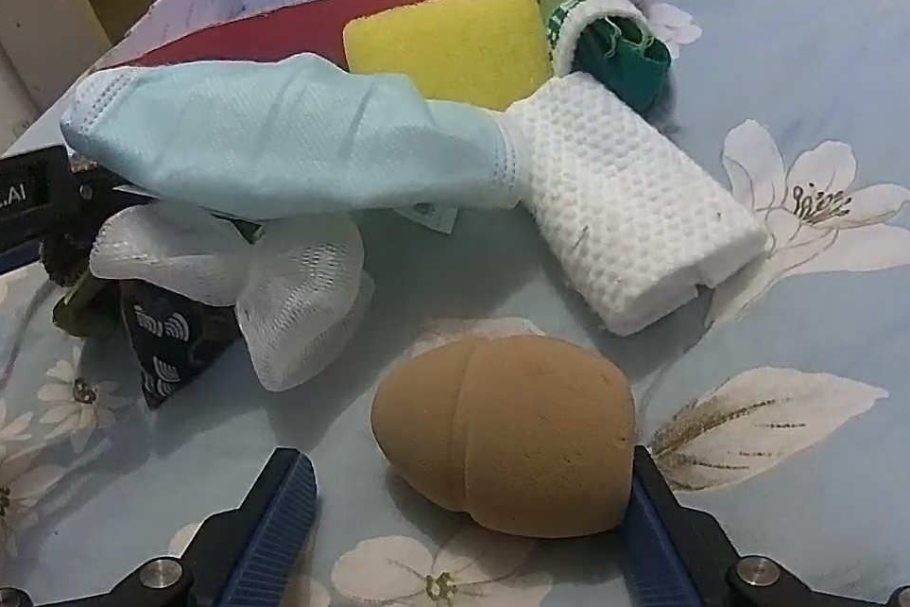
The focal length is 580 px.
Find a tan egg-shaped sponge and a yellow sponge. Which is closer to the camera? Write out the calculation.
Tan egg-shaped sponge: at (517, 430), depth ≈ 9.7 cm
Yellow sponge: at (480, 50), depth ≈ 17.8 cm
Depths: 9.7 < 17.8
Answer: tan egg-shaped sponge
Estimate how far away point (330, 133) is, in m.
0.14
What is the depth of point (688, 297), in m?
0.14
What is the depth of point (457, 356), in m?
0.11
